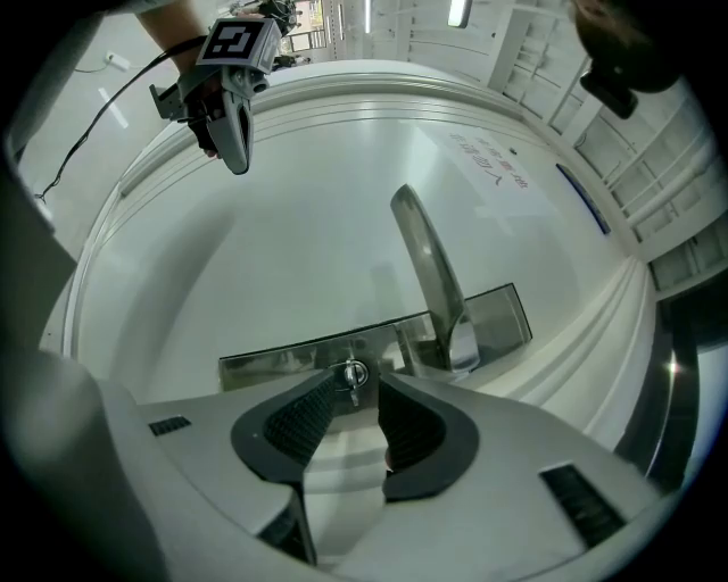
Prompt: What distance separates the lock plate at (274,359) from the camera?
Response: Estimated at 14.5 centimeters.

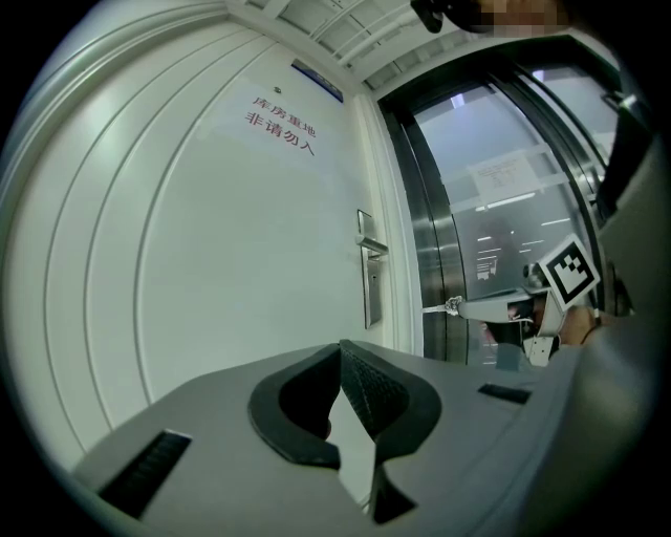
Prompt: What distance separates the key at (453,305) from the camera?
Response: Estimated at 21.4 centimeters.

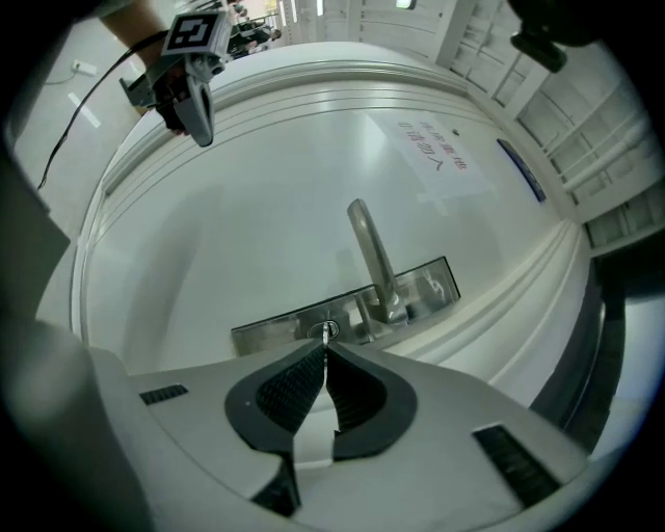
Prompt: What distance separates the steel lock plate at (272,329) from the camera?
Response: Estimated at 19.1 centimeters.

